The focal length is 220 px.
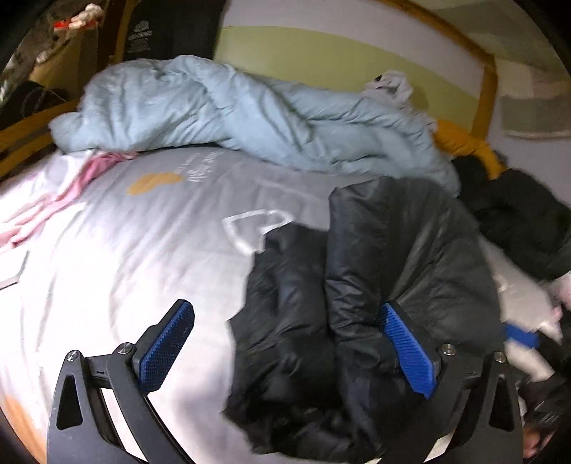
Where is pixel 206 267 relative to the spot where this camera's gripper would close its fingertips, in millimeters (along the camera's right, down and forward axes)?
(-99, 3, 137)

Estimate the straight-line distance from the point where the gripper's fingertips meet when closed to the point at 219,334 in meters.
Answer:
0.112

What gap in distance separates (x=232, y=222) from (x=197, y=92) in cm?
47.6

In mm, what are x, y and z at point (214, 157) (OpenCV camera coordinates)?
(-201, -237, 586)

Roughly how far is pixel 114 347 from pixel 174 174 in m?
0.423

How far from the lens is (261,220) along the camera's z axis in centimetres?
38.2

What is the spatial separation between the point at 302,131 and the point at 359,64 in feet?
2.008

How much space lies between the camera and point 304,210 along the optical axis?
1.407ft

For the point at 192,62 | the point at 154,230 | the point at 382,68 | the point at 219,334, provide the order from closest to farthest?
the point at 219,334 < the point at 154,230 < the point at 192,62 < the point at 382,68

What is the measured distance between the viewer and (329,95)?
1.864 ft

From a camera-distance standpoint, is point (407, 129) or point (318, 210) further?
point (407, 129)

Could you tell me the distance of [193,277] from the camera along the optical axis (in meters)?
0.249

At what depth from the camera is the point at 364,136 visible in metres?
0.605

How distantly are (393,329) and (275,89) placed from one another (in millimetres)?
751

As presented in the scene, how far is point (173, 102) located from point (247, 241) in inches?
19.62

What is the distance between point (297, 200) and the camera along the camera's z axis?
0.457m

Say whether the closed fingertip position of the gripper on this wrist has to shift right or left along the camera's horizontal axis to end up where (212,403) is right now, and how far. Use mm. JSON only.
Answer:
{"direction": "left", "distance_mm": 61}

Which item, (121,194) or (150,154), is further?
(150,154)

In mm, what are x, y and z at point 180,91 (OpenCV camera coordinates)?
(-308, -439, 493)

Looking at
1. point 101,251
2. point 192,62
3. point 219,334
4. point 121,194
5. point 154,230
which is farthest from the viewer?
point 192,62

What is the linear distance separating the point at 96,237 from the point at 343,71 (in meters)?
1.063

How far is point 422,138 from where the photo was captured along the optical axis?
1.875 ft

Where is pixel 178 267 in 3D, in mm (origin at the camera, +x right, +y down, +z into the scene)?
(-134, 37, 256)

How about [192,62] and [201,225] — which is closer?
[201,225]

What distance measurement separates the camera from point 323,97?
56.8 centimetres

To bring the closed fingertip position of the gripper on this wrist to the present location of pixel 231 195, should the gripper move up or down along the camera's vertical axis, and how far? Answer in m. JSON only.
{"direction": "up", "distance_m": 0.125}

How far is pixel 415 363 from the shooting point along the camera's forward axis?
62 millimetres
